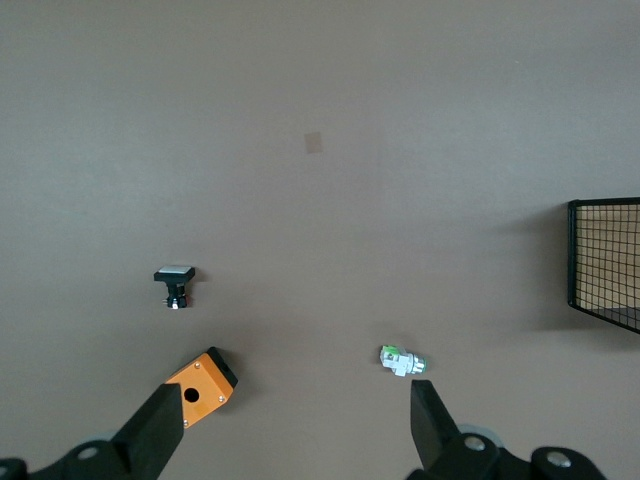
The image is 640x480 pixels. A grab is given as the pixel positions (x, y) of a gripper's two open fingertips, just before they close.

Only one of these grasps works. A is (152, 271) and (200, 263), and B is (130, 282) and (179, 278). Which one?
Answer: A

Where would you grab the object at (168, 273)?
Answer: [[179, 262], [179, 311]]

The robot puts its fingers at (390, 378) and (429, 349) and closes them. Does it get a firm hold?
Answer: Yes

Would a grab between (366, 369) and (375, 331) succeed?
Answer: No

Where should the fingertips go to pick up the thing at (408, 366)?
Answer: [[374, 346], [431, 361]]

